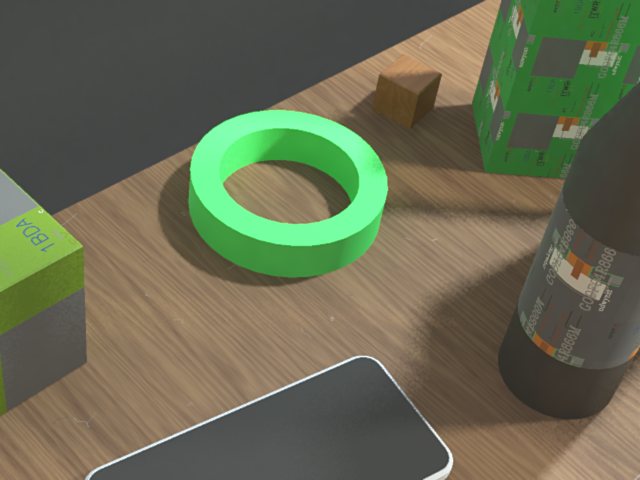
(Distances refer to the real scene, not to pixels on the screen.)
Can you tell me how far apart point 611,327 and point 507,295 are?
10.6 centimetres

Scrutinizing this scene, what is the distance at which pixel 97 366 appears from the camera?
527 millimetres

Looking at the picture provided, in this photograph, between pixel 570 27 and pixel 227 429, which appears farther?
pixel 570 27

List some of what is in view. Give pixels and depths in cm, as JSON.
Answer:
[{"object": "cube", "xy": [406, 91], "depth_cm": 66.3}]

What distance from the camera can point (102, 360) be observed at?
0.53 m

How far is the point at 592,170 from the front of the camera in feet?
1.48

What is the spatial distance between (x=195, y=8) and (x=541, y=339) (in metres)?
1.53

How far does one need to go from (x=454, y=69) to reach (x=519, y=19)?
0.12 metres

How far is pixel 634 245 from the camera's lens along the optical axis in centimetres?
45.5

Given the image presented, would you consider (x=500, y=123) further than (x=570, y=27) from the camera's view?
Yes

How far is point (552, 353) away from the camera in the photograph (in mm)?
514

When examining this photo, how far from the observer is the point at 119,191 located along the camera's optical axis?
2.002 feet

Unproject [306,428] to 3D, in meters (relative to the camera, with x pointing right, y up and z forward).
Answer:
(-0.006, -0.085, 0.508)

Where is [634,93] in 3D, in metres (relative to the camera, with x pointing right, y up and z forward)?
(0.123, 0.058, 0.440)

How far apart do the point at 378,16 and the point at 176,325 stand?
151.9cm

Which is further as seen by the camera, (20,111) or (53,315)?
(20,111)

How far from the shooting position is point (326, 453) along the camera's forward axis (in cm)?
50.0

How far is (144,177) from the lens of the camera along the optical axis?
2.035ft
